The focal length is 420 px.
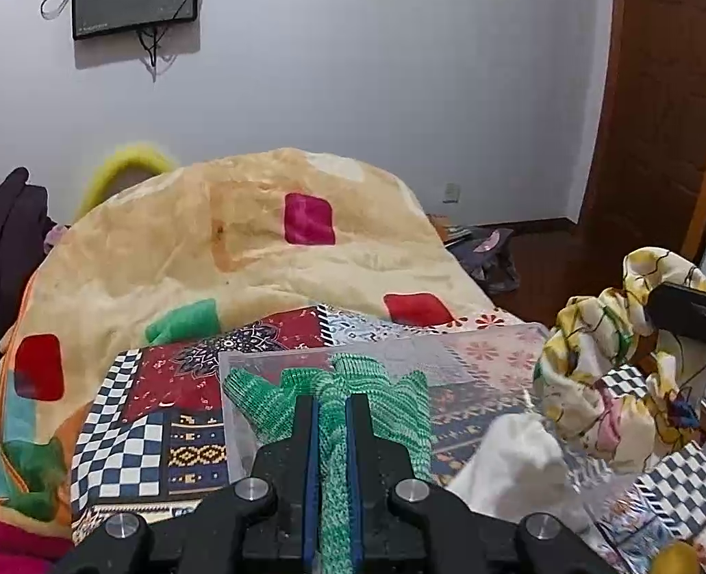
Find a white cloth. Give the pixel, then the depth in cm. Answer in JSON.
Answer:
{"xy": [512, 462], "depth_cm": 23.7}

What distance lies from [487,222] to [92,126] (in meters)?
1.751

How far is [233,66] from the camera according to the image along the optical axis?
1.211m

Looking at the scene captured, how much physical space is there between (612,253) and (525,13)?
1.261 metres

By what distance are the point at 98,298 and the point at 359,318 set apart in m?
0.374

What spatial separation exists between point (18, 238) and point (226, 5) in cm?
98.9

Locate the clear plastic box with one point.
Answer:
(402, 353)

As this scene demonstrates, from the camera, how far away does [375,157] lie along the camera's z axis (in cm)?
158.7

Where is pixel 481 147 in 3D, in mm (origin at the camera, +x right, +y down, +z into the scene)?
(576, -622, 1747)

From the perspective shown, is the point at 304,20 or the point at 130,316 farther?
the point at 304,20

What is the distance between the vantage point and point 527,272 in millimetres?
1769

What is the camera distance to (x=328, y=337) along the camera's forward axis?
44.7 cm

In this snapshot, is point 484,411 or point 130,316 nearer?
point 484,411

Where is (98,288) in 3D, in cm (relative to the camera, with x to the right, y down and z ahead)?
(-37.5, -0.1, 54.2)

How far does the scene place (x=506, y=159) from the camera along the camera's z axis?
1830 mm

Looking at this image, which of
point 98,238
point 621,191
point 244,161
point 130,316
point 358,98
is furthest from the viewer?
point 621,191

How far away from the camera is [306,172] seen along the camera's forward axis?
698 mm

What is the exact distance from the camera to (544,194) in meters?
2.043

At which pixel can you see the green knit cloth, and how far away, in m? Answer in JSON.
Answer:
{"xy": [334, 510], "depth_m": 0.096}

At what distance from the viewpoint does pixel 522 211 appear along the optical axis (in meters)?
2.044
